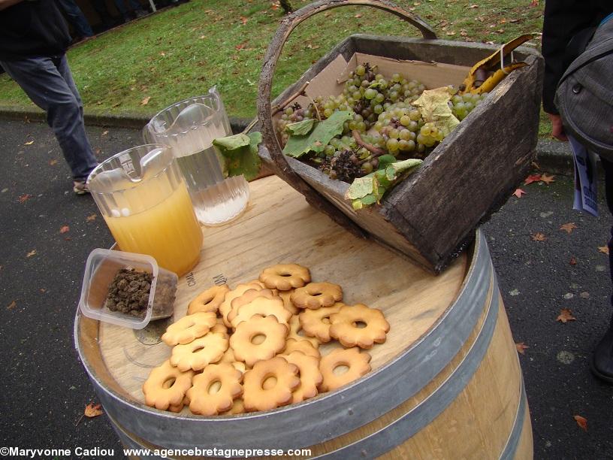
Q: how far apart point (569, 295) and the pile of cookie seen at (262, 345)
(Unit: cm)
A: 95.6 cm
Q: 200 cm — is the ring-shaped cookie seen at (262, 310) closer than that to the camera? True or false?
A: true
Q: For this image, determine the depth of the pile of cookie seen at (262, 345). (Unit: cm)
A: Roughly 100.6 cm.
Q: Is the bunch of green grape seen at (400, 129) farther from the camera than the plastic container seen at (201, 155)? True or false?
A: false
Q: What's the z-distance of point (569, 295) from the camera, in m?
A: 1.716 m, roughly.
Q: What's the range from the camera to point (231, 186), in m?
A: Somewhere near 1.313 m.
